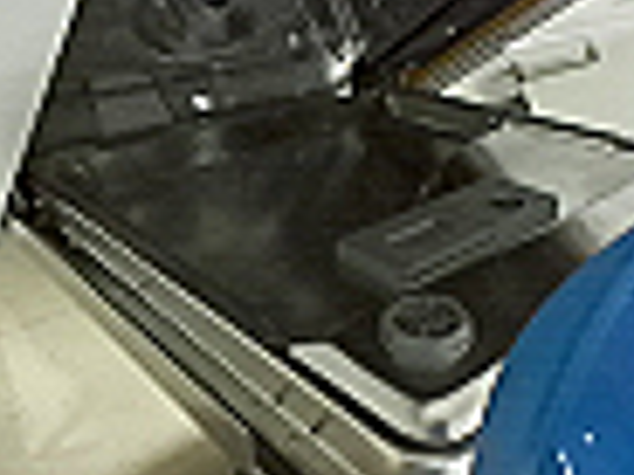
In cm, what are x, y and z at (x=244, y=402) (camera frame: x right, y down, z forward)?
(-4.6, 10.7, 40.4)

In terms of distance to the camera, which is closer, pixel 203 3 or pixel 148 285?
pixel 148 285

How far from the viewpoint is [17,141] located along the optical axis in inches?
23.76

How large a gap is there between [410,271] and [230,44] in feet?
2.090

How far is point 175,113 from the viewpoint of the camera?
0.865 meters

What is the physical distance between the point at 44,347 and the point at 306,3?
642mm

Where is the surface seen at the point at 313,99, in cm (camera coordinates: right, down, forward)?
(-0.3, -19.4, 89.8)

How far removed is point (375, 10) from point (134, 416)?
704 millimetres

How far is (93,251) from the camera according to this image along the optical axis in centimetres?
59.3

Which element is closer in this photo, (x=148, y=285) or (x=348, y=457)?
(x=348, y=457)

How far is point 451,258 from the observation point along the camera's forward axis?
1.352 feet

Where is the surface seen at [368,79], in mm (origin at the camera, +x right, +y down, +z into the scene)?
(84, -251, 1002)

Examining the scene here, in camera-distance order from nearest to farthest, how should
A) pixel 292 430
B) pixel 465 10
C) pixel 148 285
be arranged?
pixel 292 430 → pixel 148 285 → pixel 465 10

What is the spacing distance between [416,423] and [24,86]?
0.416 metres

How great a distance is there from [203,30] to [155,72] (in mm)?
103

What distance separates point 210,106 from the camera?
0.891 meters

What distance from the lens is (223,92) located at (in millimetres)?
912

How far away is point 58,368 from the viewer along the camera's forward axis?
0.891 m

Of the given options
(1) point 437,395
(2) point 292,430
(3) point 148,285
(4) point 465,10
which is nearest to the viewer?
(1) point 437,395

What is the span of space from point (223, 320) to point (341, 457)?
0.143 meters

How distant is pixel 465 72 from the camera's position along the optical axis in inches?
35.21

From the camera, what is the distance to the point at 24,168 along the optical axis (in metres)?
0.686

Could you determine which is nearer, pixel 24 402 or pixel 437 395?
pixel 437 395
